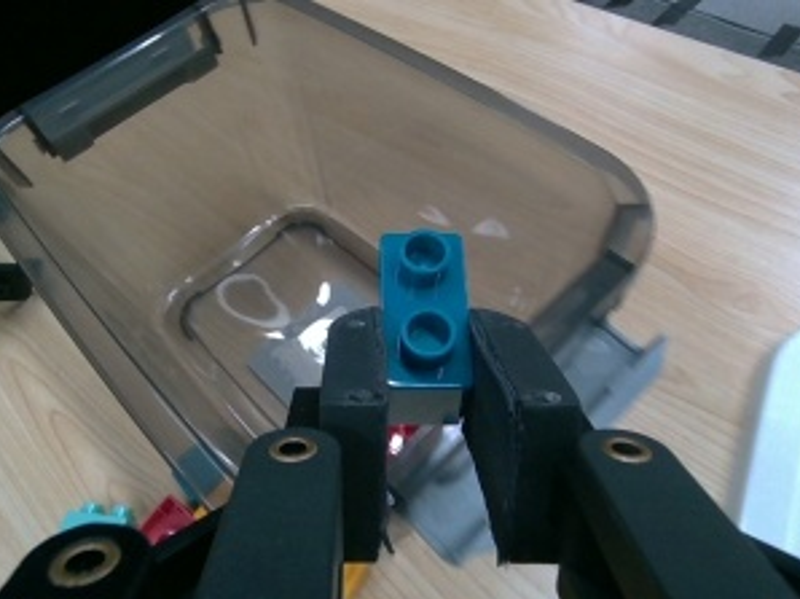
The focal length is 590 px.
Q1. Does the dark teal two-stud brick fit in 3.8 cm of space side to side?
A1. yes

Q2. What's the z-distance of the dark teal two-stud brick from the camera?
A2. 10.5 cm

